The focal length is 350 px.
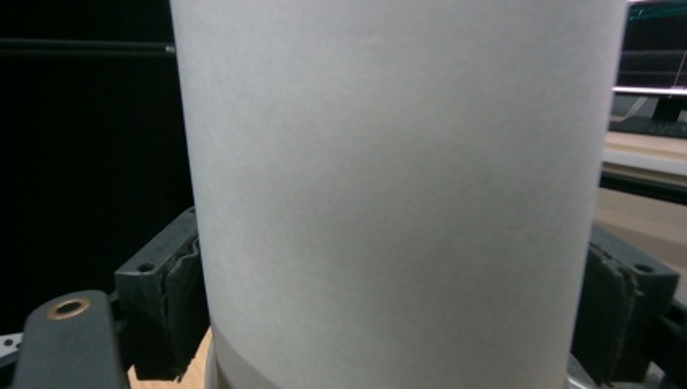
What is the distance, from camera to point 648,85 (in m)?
1.406

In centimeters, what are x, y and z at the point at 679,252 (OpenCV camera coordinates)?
(106.6, 18.4, 110.9)

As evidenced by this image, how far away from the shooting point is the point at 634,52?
1.492 m

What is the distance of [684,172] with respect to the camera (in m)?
1.000

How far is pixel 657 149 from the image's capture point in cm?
110.9

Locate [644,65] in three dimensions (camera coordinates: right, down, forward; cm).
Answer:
(125.6, -53.5, 145.9)

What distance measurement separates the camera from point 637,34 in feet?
4.915

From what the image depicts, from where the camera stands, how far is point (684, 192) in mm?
829

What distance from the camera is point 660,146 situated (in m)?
1.129

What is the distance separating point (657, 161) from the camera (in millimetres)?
1040

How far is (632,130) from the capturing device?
1306 millimetres
